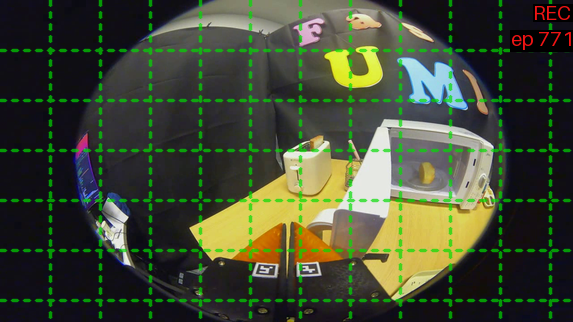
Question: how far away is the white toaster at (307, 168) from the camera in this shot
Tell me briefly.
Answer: About 45.6 centimeters.

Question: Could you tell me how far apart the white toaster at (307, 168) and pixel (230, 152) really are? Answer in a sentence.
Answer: It's about 53.7 centimeters.

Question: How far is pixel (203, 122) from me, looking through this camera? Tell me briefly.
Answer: Estimated at 64.0 centimeters.

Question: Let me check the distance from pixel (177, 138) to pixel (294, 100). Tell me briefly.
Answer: 74.1 centimeters

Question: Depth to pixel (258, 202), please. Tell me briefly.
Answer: 48.7 centimeters from the camera.

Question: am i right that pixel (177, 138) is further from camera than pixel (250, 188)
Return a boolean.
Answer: false

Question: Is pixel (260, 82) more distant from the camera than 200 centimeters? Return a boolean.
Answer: false

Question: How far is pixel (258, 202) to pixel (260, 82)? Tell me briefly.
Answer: Roughly 88.6 centimeters in a straight line.

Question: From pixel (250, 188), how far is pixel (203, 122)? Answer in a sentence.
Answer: I'd say 55.8 centimeters.

